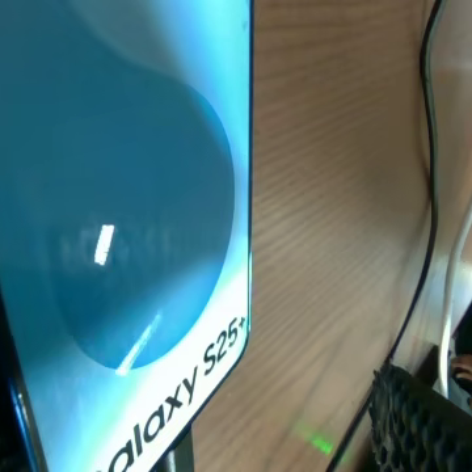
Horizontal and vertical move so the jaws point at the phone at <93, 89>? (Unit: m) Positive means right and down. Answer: -0.020, -0.063
